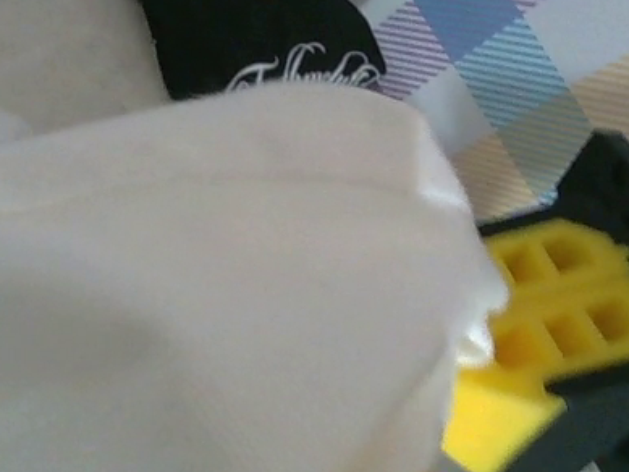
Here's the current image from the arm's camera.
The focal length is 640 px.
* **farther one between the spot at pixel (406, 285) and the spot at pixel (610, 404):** The spot at pixel (610, 404)
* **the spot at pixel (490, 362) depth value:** 0.14 m
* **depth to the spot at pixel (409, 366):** 0.07 m
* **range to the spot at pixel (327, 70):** 0.57 m
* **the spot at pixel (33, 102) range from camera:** 0.40 m
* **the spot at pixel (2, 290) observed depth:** 0.06 m
